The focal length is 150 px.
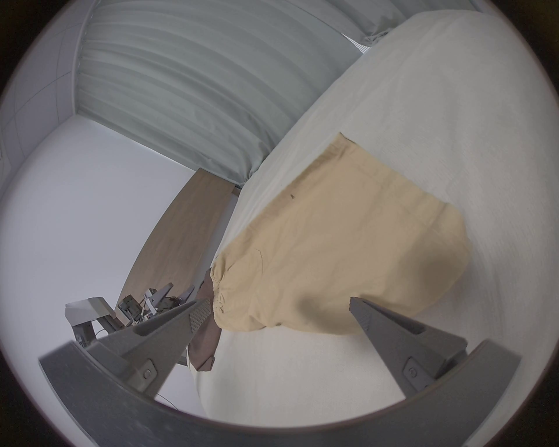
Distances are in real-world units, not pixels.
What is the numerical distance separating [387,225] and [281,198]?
188 millimetres

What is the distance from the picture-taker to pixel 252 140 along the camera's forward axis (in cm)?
105.7

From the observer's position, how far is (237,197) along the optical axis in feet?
4.60

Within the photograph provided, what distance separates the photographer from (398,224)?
0.393ft

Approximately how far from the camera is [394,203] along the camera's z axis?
0.431ft

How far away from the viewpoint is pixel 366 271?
12.6 cm

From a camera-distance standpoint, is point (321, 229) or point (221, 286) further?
point (221, 286)

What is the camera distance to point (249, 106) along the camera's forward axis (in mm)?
874

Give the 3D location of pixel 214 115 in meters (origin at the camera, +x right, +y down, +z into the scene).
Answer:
(-0.488, -0.816, 0.929)

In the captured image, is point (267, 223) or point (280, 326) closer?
point (280, 326)

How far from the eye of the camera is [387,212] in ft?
0.44

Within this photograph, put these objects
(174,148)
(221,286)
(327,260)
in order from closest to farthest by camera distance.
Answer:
(327,260) → (221,286) → (174,148)

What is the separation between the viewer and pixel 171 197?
3.559 ft

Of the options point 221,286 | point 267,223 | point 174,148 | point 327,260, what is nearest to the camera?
point 327,260

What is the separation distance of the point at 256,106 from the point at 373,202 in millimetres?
1093

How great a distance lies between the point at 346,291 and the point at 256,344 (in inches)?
8.09

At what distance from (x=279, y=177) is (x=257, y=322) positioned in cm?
47.2

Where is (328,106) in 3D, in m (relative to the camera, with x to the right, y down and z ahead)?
(0.196, -0.466, 0.491)

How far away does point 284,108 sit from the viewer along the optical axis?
0.88 meters

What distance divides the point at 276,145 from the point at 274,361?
123.5 centimetres

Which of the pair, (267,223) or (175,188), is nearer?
(267,223)

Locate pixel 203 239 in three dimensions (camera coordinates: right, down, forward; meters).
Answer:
(-0.553, 0.111, 1.030)

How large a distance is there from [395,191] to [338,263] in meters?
0.10
